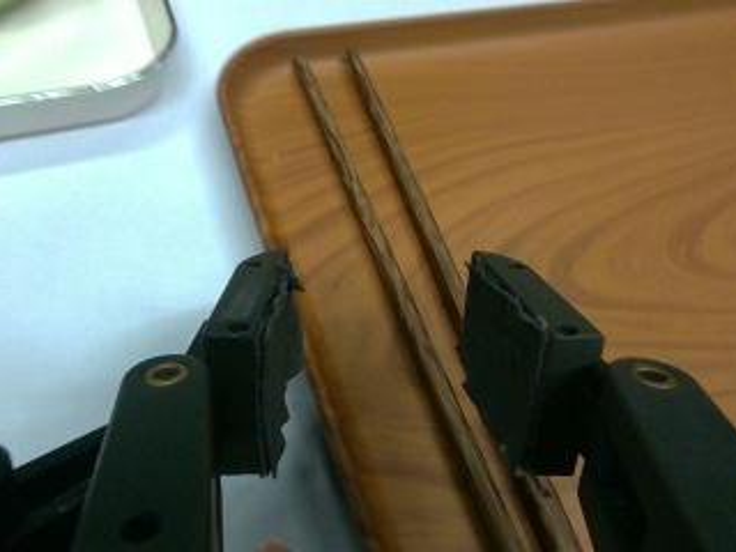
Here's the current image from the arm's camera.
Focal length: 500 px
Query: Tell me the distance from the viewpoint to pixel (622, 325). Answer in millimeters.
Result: About 148 millimeters
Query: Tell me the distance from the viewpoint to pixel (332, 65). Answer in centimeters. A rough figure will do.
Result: About 19 centimeters
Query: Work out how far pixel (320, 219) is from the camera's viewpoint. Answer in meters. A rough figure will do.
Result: About 0.15 meters
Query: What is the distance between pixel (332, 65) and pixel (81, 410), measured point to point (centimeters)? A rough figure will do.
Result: About 15 centimeters
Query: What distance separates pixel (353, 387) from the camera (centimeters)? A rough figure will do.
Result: About 12 centimeters
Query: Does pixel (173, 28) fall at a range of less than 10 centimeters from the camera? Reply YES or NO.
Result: NO
